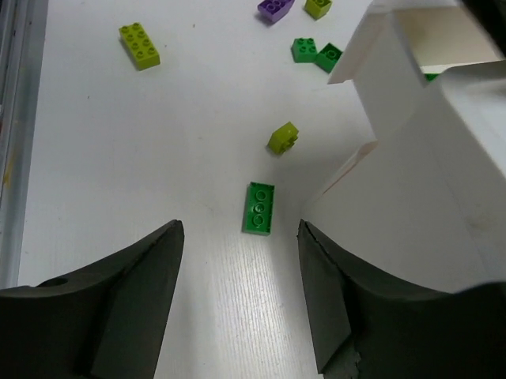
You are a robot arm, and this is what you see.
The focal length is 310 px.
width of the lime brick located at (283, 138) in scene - 29 mm
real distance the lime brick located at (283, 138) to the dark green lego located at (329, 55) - 180 mm
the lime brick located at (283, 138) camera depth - 400 mm
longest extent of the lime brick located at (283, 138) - 44 mm
